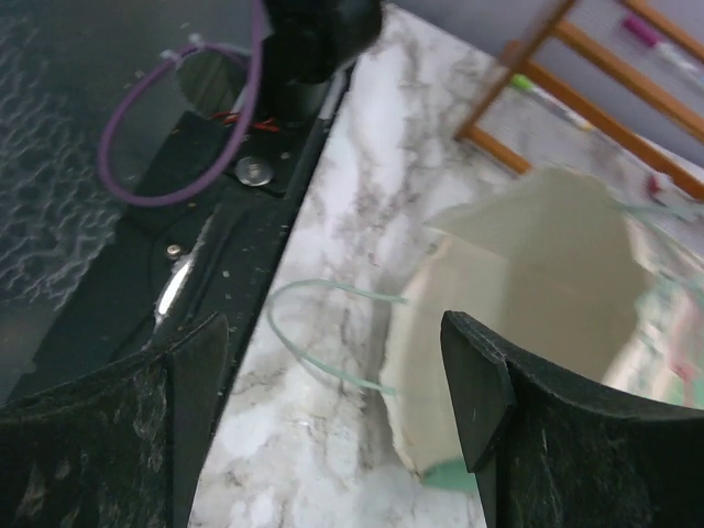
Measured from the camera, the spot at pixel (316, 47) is 31.1 cm away.
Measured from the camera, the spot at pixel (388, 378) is 34.4 cm away.
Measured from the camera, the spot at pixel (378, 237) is 40.6 cm away.
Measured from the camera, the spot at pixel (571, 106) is 54.9 cm away.
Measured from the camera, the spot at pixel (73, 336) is 28.8 cm away.
